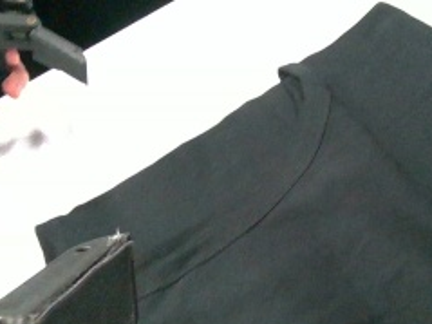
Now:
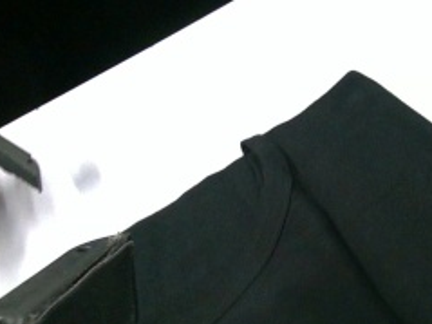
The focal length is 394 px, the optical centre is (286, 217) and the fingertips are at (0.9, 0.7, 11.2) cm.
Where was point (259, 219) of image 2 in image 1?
[299, 132]
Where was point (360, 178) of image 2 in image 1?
[393, 92]
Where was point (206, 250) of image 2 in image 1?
[251, 161]
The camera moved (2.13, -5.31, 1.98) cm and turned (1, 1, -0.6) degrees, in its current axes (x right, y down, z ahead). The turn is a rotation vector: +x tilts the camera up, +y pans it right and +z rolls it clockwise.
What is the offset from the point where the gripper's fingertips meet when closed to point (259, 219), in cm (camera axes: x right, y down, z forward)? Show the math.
Match in image 1: (299, 132)
Lens distortion: small
Corrected for the turn = (299, 132) rotated by (-1, -1, 0.6) degrees = (293, 139)
Disparity in y = 139 - 219 = -80 px
Pixels from centre = 139 - 217 = -78 px
Depth = (focal length × move down - pixels from centre × move ahead) / disparity = (394 × (-5.31) - (-78) × 1.98) / (-80) = (-2092.14 - (-154.44)) / (-80) = -1937.7 / (-80) = 24.2 cm
Right of the camera = (x - centre x) × depth / focal length = (259 - 286) × 24.2 / 394 = -1.7 cm
Down from the camera = (y - centre y) × depth / focal length = (219 - 217) × 24.2 / 394 = 0.1 cm
From the fingertips = (right, down, depth) - fingertips = (-1.7, 0.1, 24.2) - (0.9, 0.7, 11.2) = (-2.6, -0.6, 13.0) cm
Is that point where the fingertips would close? no
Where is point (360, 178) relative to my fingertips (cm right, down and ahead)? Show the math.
Match in image 1: (393, 92)
Lens distortion: small
Corrected for the turn = (393, 92) rotated by (-1, -1, 0.6) degrees = (386, 101)
Disparity in y = 101 - 178 = -77 px
Pixels from centre = 101 - 217 = -116 px
Depth = (focal length × move down - pixels from centre × move ahead) / disparity = (394 × (-5.31) - (-116) × 1.98) / (-77) = (-2092.14 - (-229.68)) / (-77) = -1862.46 / (-77) = 24.2 cm
Right of the camera = (x - centre x) × depth / focal length = (360 - 286) × 24.2 / 394 = 4.5 cm
Down from the camera = (y - centre y) × depth / focal length = (178 - 217) × 24.2 / 394 = -2.4 cm
From the fingertips = (right, down, depth) - fingertips = (4.5, -2.4, 24.2) - (0.9, 0.7, 11.2) = (3.6, -3.1, 13.0) cm
Is that point where the fingertips would close? no
